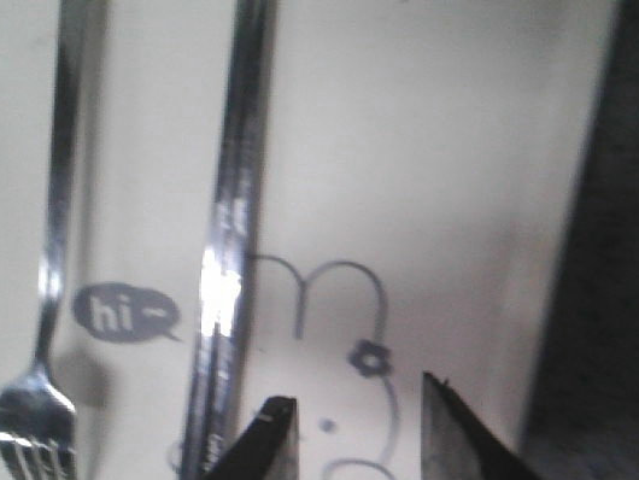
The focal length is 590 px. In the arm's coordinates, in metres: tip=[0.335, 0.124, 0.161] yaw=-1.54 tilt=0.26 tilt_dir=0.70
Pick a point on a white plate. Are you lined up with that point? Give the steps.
White plate: at (429, 120)
Going straight down, the gripper lands at: (394, 363)
Error right in the picture ≈ 0.010 m
Error up in the picture ≈ 0.065 m
Picture right, in the arm's axes = (cos(yaw), sin(yaw)) = (cos(-1.54), sin(-1.54)) = (0.031, -1.000)
Picture up, in the arm's axes = (-sin(yaw), cos(yaw)) = (1.000, 0.031)
Move = error right × picture right + error up × picture up = 0.010 × (0.031, -1.000) + 0.065 × (1.000, 0.031) = (0.065, -0.008) m
Target = tip + move = (0.335, 0.124) + (0.065, -0.008) = (0.400, 0.116) m
Distance to move = √(0.065² + (-0.008)²) = 0.065 m
Lined up (within 0.02 m)? 0.065 ≥ 0.02, so no
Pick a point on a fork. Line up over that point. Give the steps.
Fork: at (33, 433)
Going straight down, the gripper lands at: (394, 363)
Error right in the picture ≈ -0.098 m
Error up in the picture ≈ -0.016 m
Picture right, in the arm's axes = (cos(yaw), sin(yaw)) = (cos(-1.54), sin(-1.54)) = (0.031, -1.000)
Picture up, in the arm's axes = (-sin(yaw), cos(yaw)) = (1.000, 0.031)
Move = error right × picture right + error up × picture up = -0.098 × (0.031, -1.000) + (-0.016) × (1.000, 0.031) = (-0.019, 0.098) m
Target = tip + move = (0.335, 0.124) + (-0.019, 0.098) = (0.316, 0.222) m
Distance to move = √((-0.019)² + 0.098²) = 0.100 m
Lined up to begin with (within 0.02 m)? 0.100 ≥ 0.02, so no
